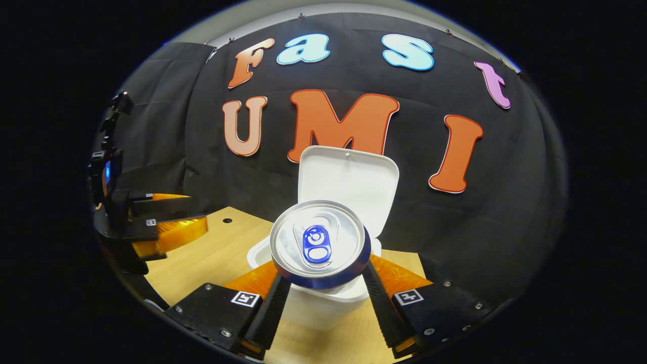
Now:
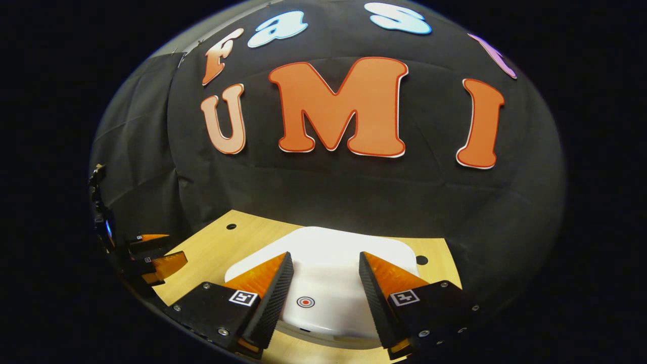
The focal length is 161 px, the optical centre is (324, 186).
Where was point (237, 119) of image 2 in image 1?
[256, 127]
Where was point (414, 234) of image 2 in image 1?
[391, 247]
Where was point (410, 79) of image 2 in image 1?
[400, 114]
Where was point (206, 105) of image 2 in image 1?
[228, 108]
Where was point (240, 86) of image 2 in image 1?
[264, 99]
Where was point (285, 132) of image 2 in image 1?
[294, 145]
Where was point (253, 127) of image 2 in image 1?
[268, 136]
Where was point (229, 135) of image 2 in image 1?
[245, 139]
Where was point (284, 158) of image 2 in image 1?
[289, 167]
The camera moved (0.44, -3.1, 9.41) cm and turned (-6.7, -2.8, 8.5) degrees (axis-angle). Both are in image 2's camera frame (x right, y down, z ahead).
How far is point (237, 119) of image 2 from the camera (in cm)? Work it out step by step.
Same point in image 1: (256, 127)
Lens distortion: too large to triangulate
Depth by eye ≈ 42.5 cm
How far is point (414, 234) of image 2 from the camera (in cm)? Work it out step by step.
Same point in image 1: (391, 247)
Lens distortion: too large to triangulate
Depth by eye ≈ 47.3 cm
